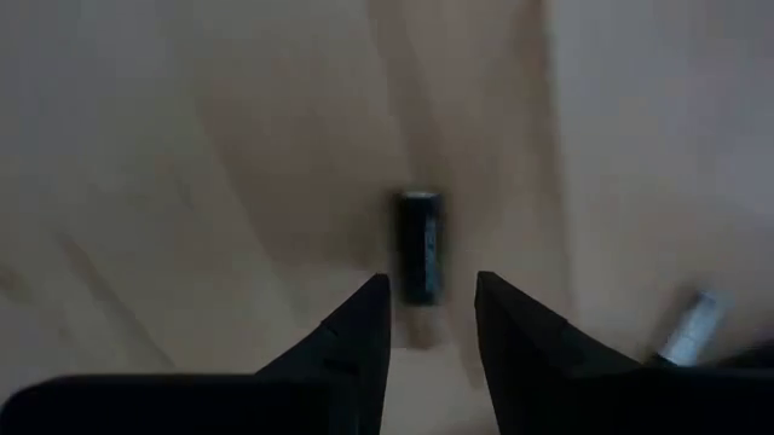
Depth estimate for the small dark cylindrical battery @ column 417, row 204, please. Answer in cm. 11.0 cm.
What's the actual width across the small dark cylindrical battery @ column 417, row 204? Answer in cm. 1.2 cm.
